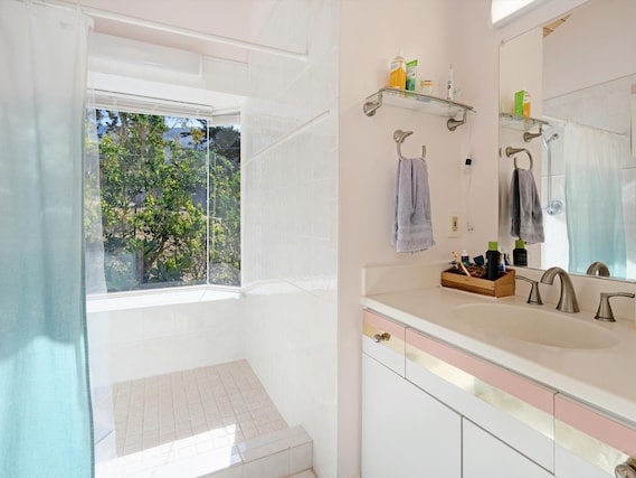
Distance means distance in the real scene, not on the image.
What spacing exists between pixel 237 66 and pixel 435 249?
223 cm

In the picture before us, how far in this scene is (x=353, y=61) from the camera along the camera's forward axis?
1.37 meters

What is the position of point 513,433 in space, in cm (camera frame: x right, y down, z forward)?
(48, 47, 81)

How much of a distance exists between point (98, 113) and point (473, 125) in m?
2.77

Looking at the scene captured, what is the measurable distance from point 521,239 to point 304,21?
4.82 feet

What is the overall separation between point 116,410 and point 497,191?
257cm

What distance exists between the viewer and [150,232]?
9.69ft

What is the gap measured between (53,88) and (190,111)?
1915mm

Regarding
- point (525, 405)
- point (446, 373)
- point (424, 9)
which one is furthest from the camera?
point (424, 9)

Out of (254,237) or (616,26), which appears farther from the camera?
(254,237)

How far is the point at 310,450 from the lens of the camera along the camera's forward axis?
1648mm

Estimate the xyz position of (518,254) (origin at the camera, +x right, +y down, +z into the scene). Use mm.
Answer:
(859, 67, 1429)

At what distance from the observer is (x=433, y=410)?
1.05 m

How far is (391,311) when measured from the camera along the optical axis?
123cm

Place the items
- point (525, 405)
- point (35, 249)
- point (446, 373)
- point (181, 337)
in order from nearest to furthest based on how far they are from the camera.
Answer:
point (525, 405) → point (446, 373) → point (35, 249) → point (181, 337)

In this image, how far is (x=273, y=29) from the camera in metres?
2.16

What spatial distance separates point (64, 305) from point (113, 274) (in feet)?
5.86

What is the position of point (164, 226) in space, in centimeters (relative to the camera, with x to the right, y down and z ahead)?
(-136, -11, 301)

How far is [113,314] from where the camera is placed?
99.6 inches

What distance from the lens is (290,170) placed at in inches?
75.0

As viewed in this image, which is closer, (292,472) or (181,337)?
(292,472)

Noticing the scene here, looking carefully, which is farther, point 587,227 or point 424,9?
point 424,9

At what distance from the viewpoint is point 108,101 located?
274cm
